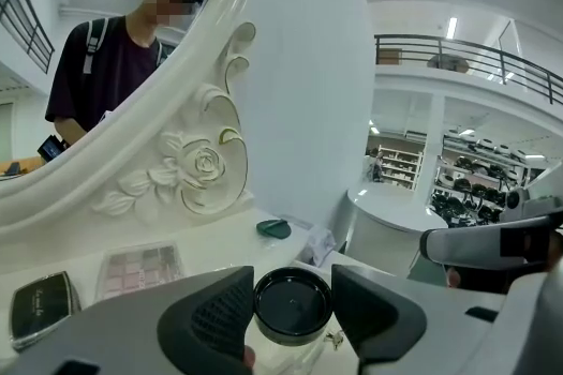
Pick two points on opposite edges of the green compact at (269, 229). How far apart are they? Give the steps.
Physical size ≈ 5.5 cm
Edges: (256, 229), (291, 229)
Size in the image = 291 − 256 = 35 px
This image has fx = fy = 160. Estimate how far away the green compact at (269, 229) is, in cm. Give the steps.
Distance from the camera = focal length × physical size / size in the image = 160 × 5.5 / 35 = 25.1 cm
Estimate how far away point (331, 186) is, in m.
0.796
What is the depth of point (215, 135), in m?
0.217
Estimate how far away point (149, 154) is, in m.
0.153
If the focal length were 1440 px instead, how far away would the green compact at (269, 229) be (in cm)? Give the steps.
Distance from the camera = focal length × physical size / size in the image = 1440 × 5.5 / 35 = 226.3 cm
